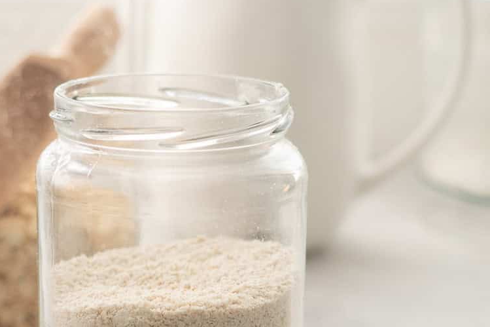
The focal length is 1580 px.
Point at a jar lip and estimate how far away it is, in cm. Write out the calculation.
Location: (171, 110)
Opposite edges: (53, 113), (290, 113)
Size in the image = 290 - 53 = 237 px
Real size ~ 7.9 cm
Depth = focal length * real size / size in the image = 1580 * 7.9 / 237 = 52.7 cm
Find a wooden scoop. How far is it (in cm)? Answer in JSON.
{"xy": [18, 115], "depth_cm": 63.6}
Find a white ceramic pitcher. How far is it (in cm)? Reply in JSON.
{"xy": [293, 34], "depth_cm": 73.5}
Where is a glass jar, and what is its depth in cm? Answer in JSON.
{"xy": [172, 297], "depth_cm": 51.1}
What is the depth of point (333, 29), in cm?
74.7
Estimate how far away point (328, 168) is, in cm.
75.8
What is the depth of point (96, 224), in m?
0.543
